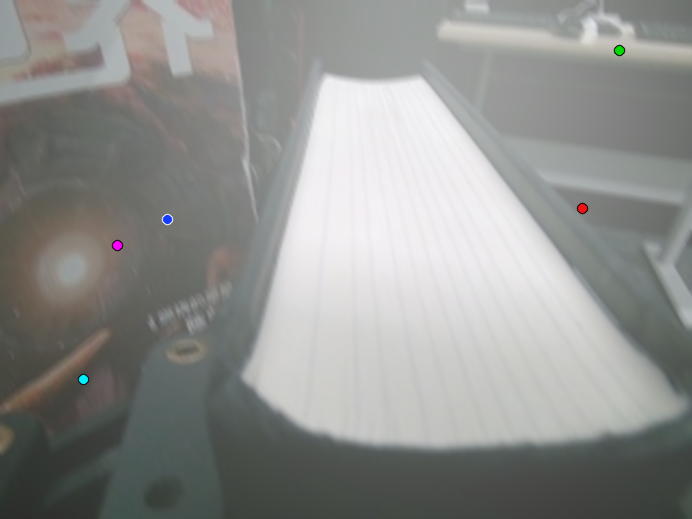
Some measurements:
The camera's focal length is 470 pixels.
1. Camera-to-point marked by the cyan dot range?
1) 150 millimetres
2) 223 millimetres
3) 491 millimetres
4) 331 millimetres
1
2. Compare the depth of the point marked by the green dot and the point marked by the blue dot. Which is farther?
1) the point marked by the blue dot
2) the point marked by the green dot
2
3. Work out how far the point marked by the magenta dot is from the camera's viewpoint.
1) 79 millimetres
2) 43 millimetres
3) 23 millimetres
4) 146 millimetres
4
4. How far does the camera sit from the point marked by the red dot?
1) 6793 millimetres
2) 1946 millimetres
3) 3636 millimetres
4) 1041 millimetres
2
